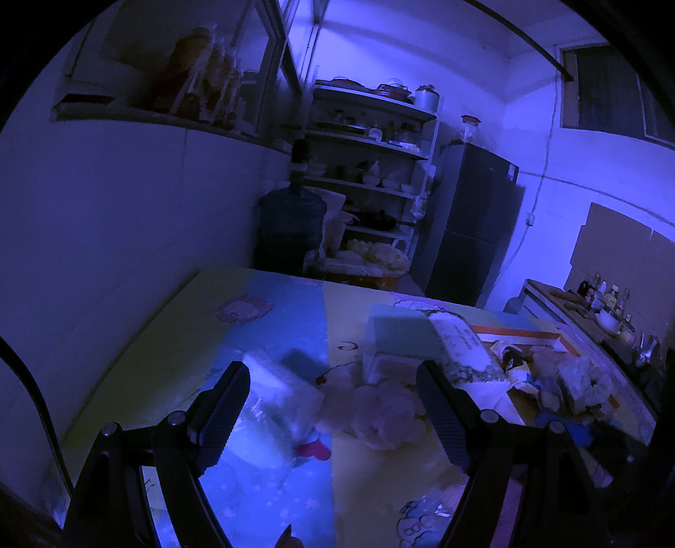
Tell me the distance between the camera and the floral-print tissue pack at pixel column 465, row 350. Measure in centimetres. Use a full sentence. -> The image puts the floral-print tissue pack at pixel column 465, row 350 at a depth of 25.1 cm.
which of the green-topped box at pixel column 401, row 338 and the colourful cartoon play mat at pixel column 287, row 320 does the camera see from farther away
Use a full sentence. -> Looking at the green-topped box at pixel column 401, row 338 and the colourful cartoon play mat at pixel column 287, row 320, the one further back is the colourful cartoon play mat.
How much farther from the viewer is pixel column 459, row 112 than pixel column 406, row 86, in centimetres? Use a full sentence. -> Pixel column 459, row 112 is farther from the camera than pixel column 406, row 86 by 35.3 cm.
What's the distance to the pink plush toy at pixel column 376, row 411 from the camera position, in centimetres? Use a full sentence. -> The camera depth at the pink plush toy at pixel column 376, row 411 is 19.8 cm.
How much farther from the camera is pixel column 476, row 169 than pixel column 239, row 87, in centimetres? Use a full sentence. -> With pixel column 239, row 87 set to zero depth, pixel column 476, row 169 sits at 115.2 cm.
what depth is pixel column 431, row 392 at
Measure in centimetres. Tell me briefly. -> Pixel column 431, row 392 sits 9.6 cm from the camera.
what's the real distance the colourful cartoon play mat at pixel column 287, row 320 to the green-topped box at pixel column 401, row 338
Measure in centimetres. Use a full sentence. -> The segment joining the colourful cartoon play mat at pixel column 287, row 320 and the green-topped box at pixel column 401, row 338 has a length of 16.9 cm.
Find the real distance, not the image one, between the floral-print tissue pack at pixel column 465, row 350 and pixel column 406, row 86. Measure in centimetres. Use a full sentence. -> The segment joining the floral-print tissue pack at pixel column 465, row 350 and pixel column 406, row 86 has a length of 208.3 cm.
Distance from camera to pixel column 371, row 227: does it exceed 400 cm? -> no
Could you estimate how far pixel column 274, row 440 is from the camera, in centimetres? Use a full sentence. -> The range from the camera to pixel column 274, row 440 is 15.3 cm.
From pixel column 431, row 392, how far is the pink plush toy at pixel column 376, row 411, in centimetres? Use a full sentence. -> Going straight from pixel column 431, row 392 to the pink plush toy at pixel column 376, row 411 covers 11.7 cm.
